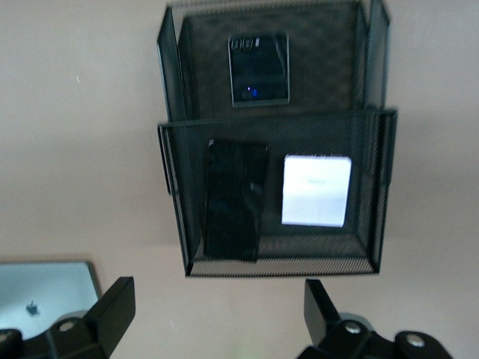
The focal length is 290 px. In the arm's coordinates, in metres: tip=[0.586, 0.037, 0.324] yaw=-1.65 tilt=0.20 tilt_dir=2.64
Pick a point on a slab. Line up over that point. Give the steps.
Slab: at (234, 199)
Spot straight below the gripper: (243, 182)
Offset right in the image ≈ -0.011 m
Offset up in the image ≈ -0.021 m
Image right, in the arm's axes = (cos(yaw), sin(yaw)) = (cos(-1.65), sin(-1.65)) = (-0.079, -0.997)
Image up, in the arm's axes = (-sin(yaw), cos(yaw)) = (0.997, -0.079)
Move = offset right · image right + offset up · image up = -0.011 · (-0.079, -0.997) + (-0.021) · (0.997, -0.079) = (-0.020, 0.013) m
New position = tip + move = (0.586, 0.037) + (-0.020, 0.013) = (0.566, 0.050) m
Distance to move = √((-0.020)² + 0.013²) = 0.024 m
Lined up already (within 0.02 m)? 0.024 ≥ 0.02, so no
